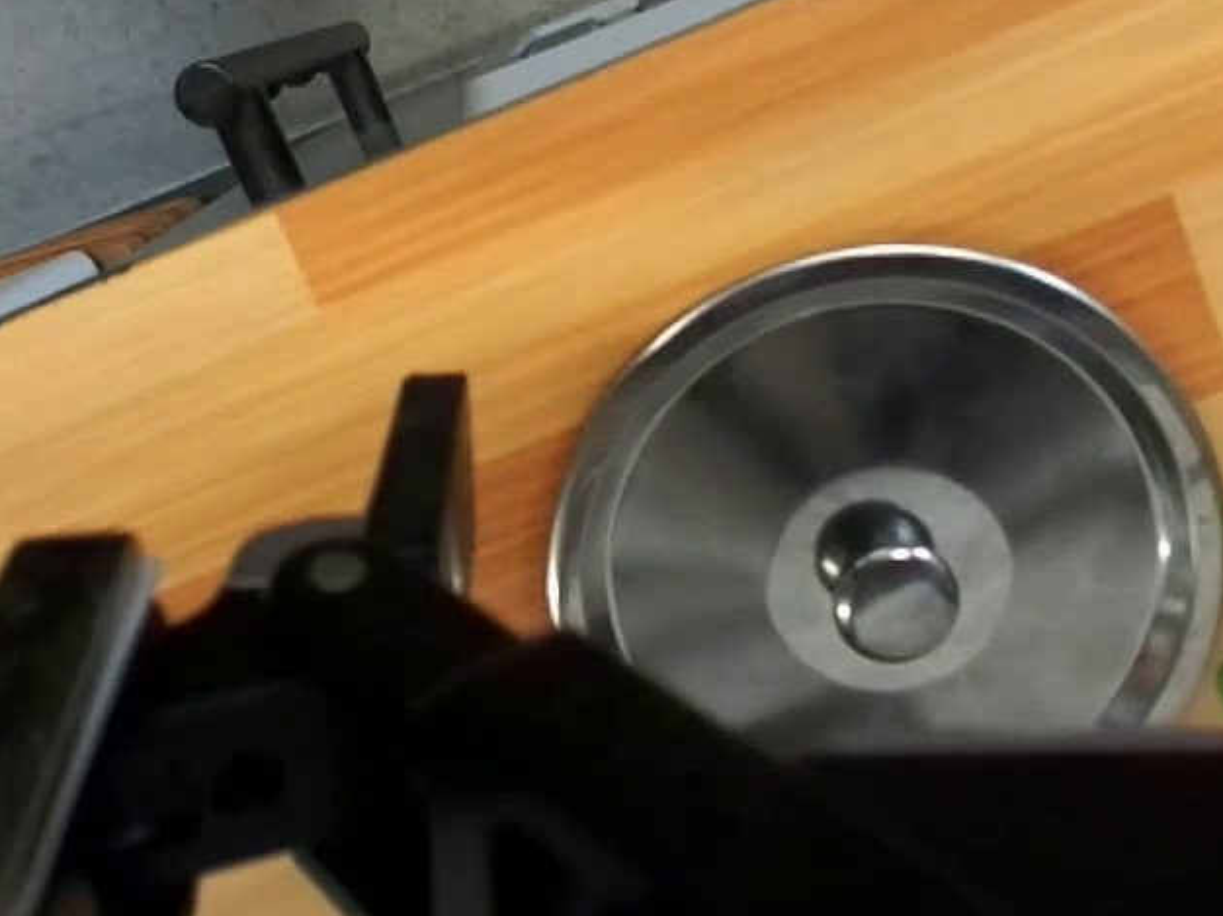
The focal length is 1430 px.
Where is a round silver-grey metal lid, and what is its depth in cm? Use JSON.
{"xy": [897, 536], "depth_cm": 21.3}
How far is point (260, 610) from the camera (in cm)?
11.2
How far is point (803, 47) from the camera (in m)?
0.202
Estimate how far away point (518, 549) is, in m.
0.215
